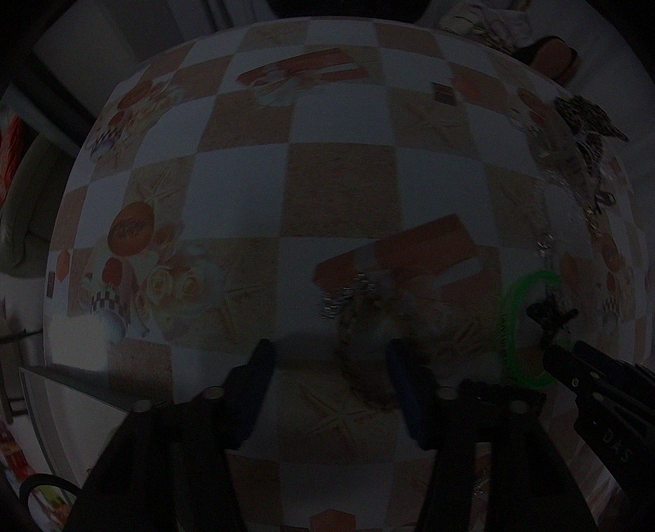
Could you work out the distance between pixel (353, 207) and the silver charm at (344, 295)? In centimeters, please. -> Approximately 4.8 cm.
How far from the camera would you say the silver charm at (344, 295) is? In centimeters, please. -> Approximately 12.9 cm.
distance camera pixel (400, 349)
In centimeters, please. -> Approximately 10.7 cm.
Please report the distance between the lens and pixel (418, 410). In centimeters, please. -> Approximately 7.1 cm.
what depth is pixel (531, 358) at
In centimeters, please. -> Approximately 12.2 cm.
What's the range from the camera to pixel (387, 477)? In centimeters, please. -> Approximately 11.3 cm.
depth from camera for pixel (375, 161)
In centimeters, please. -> Approximately 13.9 cm.
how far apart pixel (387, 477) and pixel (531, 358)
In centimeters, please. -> Approximately 12.0 cm.
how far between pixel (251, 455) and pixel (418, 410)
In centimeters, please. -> Approximately 10.5 cm.
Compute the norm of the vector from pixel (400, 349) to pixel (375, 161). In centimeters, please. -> Approximately 10.8 cm.
